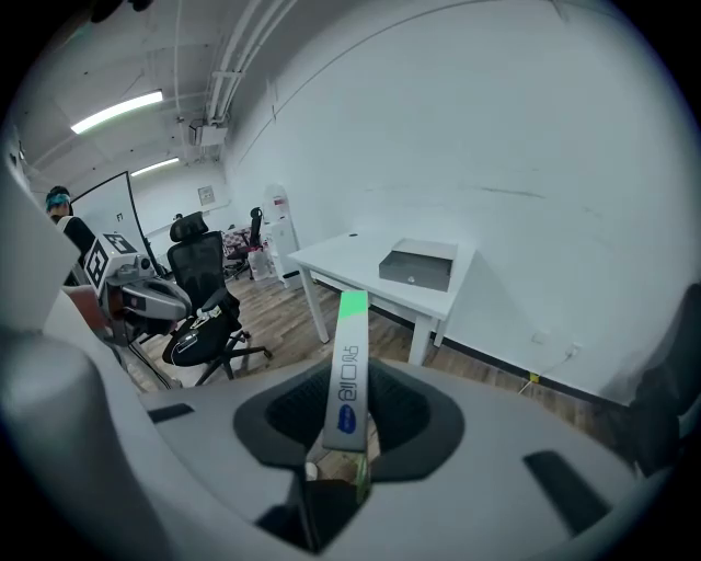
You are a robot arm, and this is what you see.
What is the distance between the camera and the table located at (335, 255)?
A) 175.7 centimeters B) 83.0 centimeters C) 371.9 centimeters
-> B)
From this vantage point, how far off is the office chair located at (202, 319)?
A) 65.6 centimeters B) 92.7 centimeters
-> B)
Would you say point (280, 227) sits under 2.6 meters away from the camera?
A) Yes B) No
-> A)
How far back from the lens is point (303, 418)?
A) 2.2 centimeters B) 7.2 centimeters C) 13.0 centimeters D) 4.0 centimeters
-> B)
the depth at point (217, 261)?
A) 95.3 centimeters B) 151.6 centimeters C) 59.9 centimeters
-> A)
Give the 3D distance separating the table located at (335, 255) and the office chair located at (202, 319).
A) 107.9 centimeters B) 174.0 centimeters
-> A)
